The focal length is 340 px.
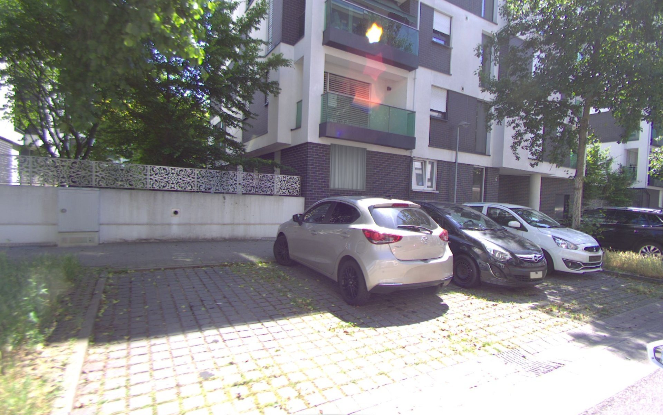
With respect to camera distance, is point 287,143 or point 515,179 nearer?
point 287,143

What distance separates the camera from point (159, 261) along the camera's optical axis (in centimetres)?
626

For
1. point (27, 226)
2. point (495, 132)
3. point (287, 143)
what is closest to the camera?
point (27, 226)

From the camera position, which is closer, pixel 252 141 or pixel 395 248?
pixel 395 248

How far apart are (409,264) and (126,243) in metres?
6.91

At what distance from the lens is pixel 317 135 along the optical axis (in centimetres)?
1110

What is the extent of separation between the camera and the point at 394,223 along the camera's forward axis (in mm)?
4547

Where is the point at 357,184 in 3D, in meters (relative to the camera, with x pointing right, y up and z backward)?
(0.83, 0.85, -12.00)

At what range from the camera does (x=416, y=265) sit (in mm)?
4541

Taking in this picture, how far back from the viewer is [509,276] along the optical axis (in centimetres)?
566

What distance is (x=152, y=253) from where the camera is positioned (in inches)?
275

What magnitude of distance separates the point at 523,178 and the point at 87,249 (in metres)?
20.3

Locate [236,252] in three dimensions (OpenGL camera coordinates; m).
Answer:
(-2.14, -0.89, -7.43)

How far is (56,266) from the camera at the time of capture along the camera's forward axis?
5.03 m

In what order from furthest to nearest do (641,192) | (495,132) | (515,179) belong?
(641,192), (515,179), (495,132)

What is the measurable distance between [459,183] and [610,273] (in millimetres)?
7607

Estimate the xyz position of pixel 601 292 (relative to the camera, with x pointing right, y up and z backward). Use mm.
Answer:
(4732, -1406, -6014)

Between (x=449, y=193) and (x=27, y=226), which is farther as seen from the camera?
(x=449, y=193)

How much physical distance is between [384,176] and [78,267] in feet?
31.3

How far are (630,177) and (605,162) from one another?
351cm

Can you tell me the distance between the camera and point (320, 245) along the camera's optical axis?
5.49 m

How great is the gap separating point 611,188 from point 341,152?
69.9ft

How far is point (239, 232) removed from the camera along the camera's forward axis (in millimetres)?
10102
